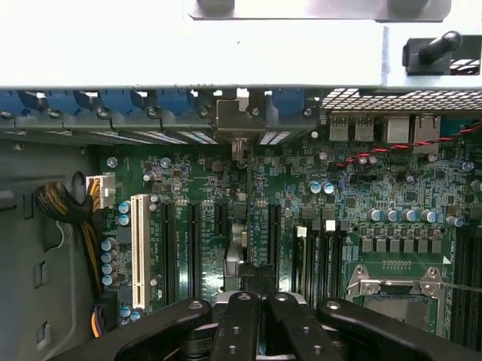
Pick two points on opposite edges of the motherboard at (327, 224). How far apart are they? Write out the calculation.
Physical size: about 27.4 cm
Endpoints: (103, 215), (460, 230)
Apparent size = sqrt((460 - 103)^2 + (230 - 215)^2) = 357 px
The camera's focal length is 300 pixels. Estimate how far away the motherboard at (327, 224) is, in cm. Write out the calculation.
Distance from the camera = focal length * physical size / apparent size = 300 * 27.4 / 357 = 23.0 cm
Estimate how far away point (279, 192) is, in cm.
22.6
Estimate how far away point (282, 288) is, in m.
0.230
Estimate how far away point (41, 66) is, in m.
0.076
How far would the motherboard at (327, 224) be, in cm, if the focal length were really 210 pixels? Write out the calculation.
Distance from the camera = focal length * physical size / apparent size = 210 * 27.4 / 357 = 16.1 cm
